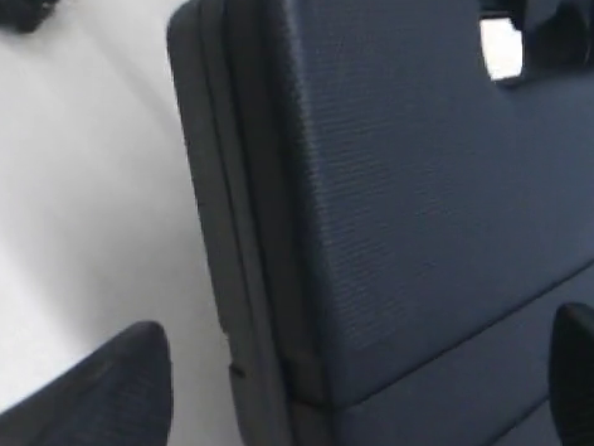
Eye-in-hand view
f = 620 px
Q1. Depth-wise, which is further back, the surface at (144,304) or the surface at (0,423)?
A1. The surface at (144,304)

Q2. Depth-wise, which is further back, the surface at (47,408) or the surface at (152,311)?
A2. The surface at (152,311)

Q3. Depth-wise, which is further back, the surface at (38,9) or the surface at (209,368)?
A3. The surface at (38,9)

Q4. Determine whether the surface at (52,367) is located at a distance greater than 40 cm from the camera.
A4. No

Q5. Straight-line distance, the surface at (152,311) to the surface at (52,367)?
A5. 4.3 cm

Q6. Measure the surface at (209,368) to the surface at (144,304), straight line.
A6. 3.8 cm

Q7. If you measured straight from the surface at (38,9) to the surface at (47,408) with a ruler, what would you get?
A7. 27.0 cm

